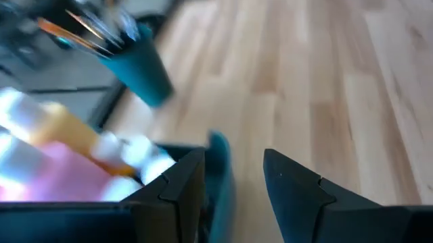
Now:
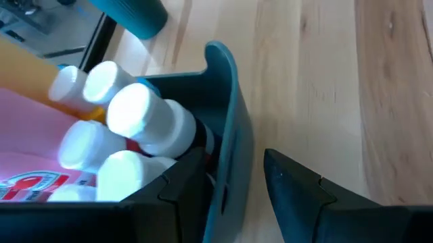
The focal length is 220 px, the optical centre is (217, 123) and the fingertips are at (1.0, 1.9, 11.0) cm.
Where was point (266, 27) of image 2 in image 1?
[250, 114]
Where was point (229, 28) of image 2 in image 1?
[223, 112]
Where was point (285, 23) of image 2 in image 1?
[264, 114]
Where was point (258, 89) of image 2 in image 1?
[242, 163]
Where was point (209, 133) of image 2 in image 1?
[206, 194]
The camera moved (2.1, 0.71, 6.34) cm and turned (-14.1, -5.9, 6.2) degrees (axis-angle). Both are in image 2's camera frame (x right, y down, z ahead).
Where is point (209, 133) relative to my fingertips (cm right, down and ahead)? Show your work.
Match in image 1: (206, 194)
Lens distortion: small
With the camera's turn undone = (206, 194) rotated by (14.1, 5.9, -6.2) degrees = (233, 137)
Disparity in x = 233 − 209 = 24 px
Pixels from centre = 233 − 217 = 16 px
Depth = (focal length × move right − pixels from centre × move ahead) ÷ disparity = (220 × 2.1 − 16 × 6.34) ÷ 24 = (462 − 101.44) ÷ 24 = 360.56 ÷ 24 = 15.0 cm
Right of the camera = (x − centre x) × depth ÷ focal length = (209 − 217) × 15.0 ÷ 220 = -0.5 cm
Down from the camera = (y − centre y) × depth ÷ focal length = (133 − 123) × 15.0 ÷ 220 = 0.7 cm
From the fingertips = (right, down, depth) − fingertips = (-0.5, 0.7, 15.0) − (1.0, 1.9, 11.0) = (-1.5, -1.2, 4.0) cm
Would closing now pinch that exact spot? no
